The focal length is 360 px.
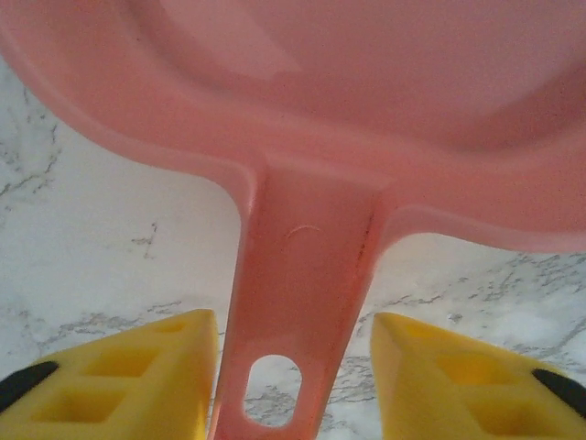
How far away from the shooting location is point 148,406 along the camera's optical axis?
59 mm

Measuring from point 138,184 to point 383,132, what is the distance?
7.2 cm

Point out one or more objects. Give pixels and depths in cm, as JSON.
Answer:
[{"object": "pink dustpan", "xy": [367, 101], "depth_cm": 8.7}]

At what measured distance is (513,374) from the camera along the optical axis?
0.066 meters

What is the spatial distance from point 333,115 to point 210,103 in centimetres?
3.2

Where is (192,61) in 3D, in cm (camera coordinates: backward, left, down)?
(-8.9, 2.5, -3.9)

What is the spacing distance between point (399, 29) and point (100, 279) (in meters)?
0.123

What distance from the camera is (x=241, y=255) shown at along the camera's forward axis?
73 mm

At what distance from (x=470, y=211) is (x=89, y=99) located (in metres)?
0.074

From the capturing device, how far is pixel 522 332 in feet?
0.362

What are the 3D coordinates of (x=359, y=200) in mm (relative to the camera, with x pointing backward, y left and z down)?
(-69, -13, -3)

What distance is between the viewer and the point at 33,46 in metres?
0.064

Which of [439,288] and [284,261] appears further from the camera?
[439,288]

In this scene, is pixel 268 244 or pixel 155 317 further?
pixel 155 317

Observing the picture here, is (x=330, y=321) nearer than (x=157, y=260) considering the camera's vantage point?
Yes

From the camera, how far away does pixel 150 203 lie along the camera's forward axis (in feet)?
0.361

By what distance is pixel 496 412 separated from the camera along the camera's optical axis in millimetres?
59

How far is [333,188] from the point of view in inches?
2.72
